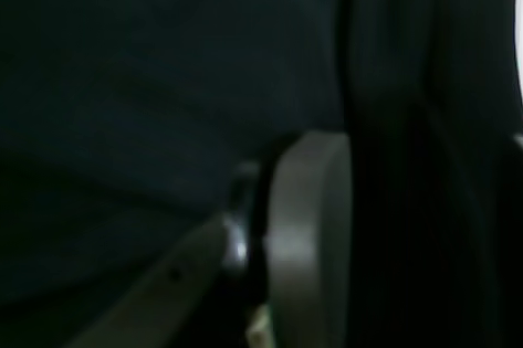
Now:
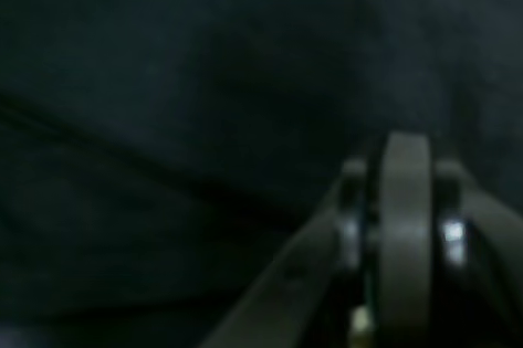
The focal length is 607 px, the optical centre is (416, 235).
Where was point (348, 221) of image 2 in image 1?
on the gripper
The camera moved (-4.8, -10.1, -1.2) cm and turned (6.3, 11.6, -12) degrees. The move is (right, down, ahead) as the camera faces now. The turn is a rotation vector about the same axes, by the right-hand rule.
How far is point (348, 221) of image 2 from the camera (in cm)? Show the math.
Match in image 1: it moves with the camera, so can't triangulate
Depth by eye ≈ 9.8 cm
